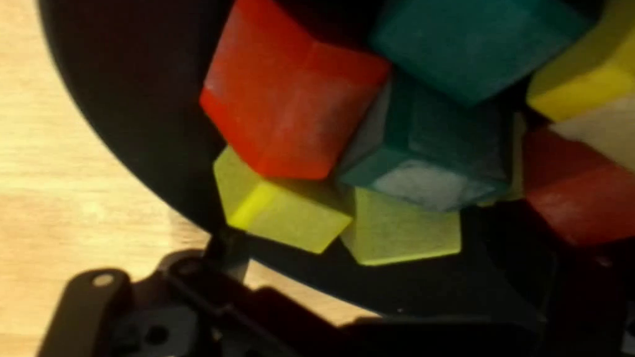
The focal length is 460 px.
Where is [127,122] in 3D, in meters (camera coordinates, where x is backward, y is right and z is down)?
(-0.136, -0.058, -0.017)

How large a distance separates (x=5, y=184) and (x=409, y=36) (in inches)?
6.38

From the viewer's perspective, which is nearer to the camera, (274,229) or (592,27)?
(592,27)

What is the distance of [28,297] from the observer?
19.7cm

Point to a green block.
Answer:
(478, 28)

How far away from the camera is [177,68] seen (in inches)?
5.12

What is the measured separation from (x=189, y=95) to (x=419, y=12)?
2.78 inches

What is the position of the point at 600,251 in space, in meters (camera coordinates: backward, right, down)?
(-0.124, 0.074, 0.019)

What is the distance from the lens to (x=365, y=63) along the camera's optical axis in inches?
4.33

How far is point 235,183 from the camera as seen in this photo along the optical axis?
0.429 ft

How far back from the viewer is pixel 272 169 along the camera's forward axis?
0.120m

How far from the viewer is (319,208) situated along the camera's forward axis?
129 millimetres

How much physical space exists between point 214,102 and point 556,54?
3.37 inches

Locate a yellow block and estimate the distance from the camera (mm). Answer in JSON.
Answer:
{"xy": [294, 216], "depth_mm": 131}

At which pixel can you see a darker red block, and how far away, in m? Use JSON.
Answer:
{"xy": [599, 195], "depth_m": 0.117}

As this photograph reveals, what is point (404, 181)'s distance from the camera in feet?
0.382

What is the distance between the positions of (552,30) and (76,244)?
0.604 ft

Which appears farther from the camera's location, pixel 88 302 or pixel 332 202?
pixel 332 202

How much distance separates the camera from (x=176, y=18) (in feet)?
0.401

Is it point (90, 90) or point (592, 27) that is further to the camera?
point (90, 90)
